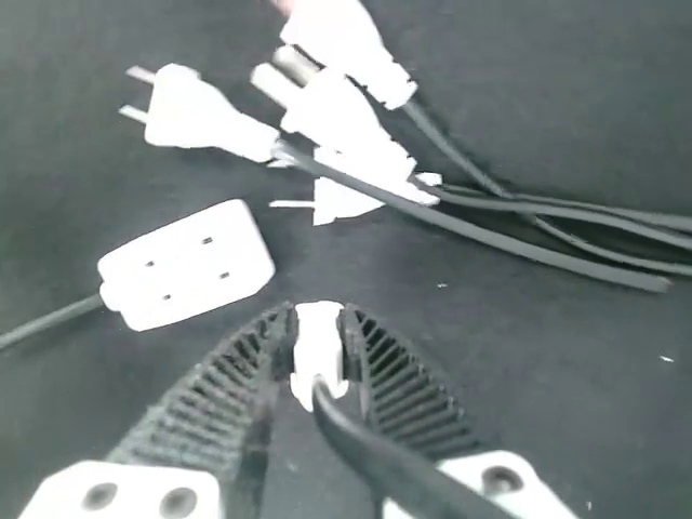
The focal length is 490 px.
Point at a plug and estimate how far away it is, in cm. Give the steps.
Position in the image: (316, 346)
Edge pixels: (294, 358), (342, 355)
Size in the image = √((342 - 294)² + (358 - 355)²) = 48 px
Real size ≈ 1.2 cm
Distance from the camera = focal length × real size / size in the image = 490 × 1.2 / 48 = 12.2 cm
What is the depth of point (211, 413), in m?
0.090
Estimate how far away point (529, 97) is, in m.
0.152
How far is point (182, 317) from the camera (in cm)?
16.9
